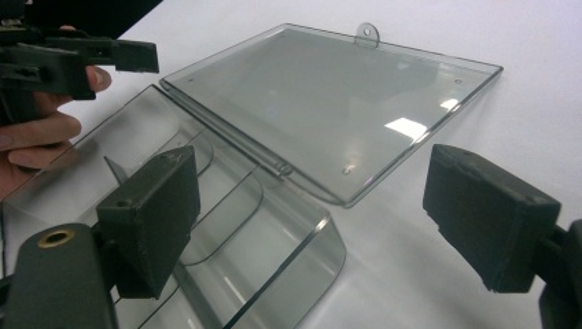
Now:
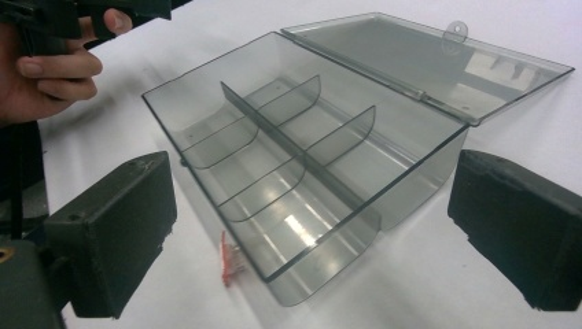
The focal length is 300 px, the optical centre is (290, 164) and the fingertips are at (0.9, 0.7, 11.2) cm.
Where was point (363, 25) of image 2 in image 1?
[271, 43]
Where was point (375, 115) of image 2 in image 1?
[259, 180]
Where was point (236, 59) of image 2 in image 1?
[121, 123]
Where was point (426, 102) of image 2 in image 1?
[287, 177]
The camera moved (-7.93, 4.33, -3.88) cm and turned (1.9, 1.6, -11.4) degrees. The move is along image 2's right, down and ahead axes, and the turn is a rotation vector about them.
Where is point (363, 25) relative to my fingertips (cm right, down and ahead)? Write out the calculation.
Same point in image 1: (271, 43)
Lens distortion: small
Without the rotation = (271, 43) rotated by (-1.9, -1.6, 11.4) degrees = (286, 52)
Disparity in x = 286 − 363 = -77 px
Pixels from centre = 286 − 290 = -4 px
Depth = (focal length × move right − pixels from centre × move ahead) ÷ disparity = (300 × (-7.93) − (-4) × (-3.88)) ÷ (-77) = (-2379 − 15.52) ÷ (-77) = -2394.52 ÷ (-77) = 31.1 cm
Right of the camera = (x − centre x) × depth ÷ focal length = (363 − 290) × 31.1 ÷ 300 = 7.6 cm
Down from the camera = (y − centre y) × depth ÷ focal length = (25 − 164) × 31.1 ÷ 300 = -14.4 cm
From the fingertips = (right, down, depth) − fingertips = (7.6, -14.4, 31.1) − (0.9, 0.7, 11.2) = (6.7, -15.1, 19.9) cm
Between the fingers? no
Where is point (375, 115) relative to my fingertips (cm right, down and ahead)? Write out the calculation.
Same point in image 1: (259, 180)
Lens distortion: small
Without the rotation = (259, 180) rotated by (-1.9, -1.6, 11.4) degrees = (247, 183)
Disparity in x = 247 − 375 = -128 px
Pixels from centre = 247 − 290 = -43 px
Depth = (focal length × move right − pixels from centre × move ahead) ÷ disparity = (300 × (-7.93) − (-43) × (-3.88)) ÷ (-128) = (-2379 − 166.84) ÷ (-128) = -2545.84 ÷ (-128) = 19.9 cm
Right of the camera = (x − centre x) × depth ÷ focal length = (375 − 290) × 19.9 ÷ 300 = 5.6 cm
Down from the camera = (y − centre y) × depth ÷ focal length = (115 − 164) × 19.9 ÷ 300 = -3.3 cm
From the fingertips = (right, down, depth) − fingertips = (5.6, -3.3, 19.9) − (0.9, 0.7, 11.2) = (4.7, -4.0, 8.7) cm
Between the fingers? no
